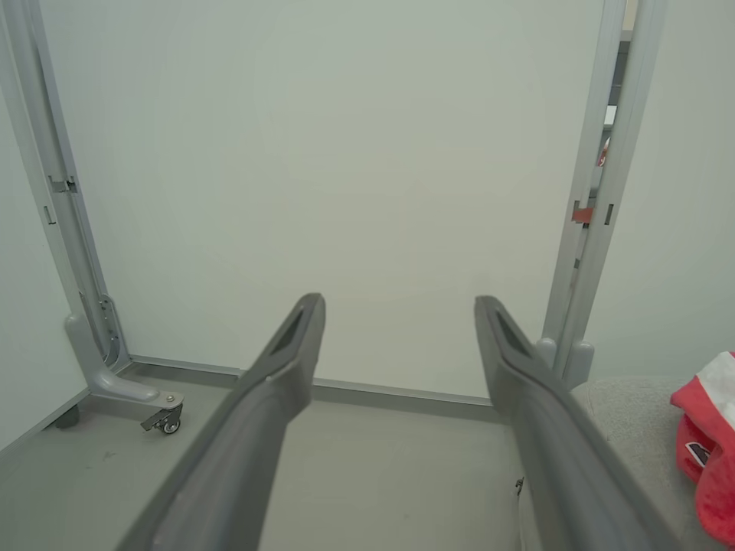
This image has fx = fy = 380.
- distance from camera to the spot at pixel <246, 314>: 79 cm.
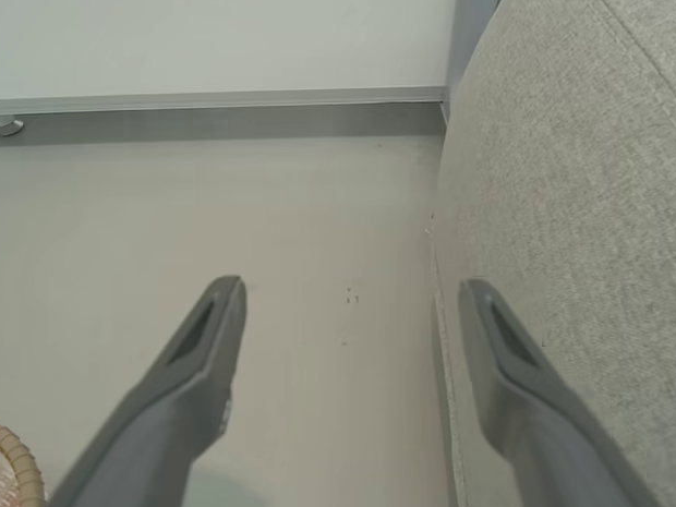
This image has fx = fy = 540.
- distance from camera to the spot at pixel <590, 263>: 16 cm.
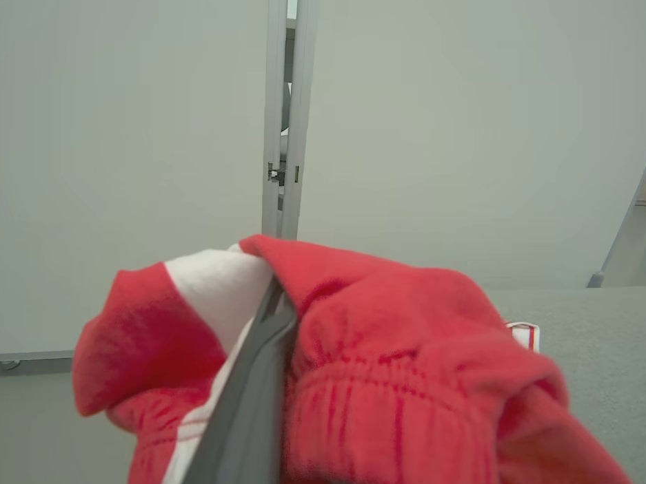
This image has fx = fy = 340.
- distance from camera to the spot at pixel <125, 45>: 50 cm.
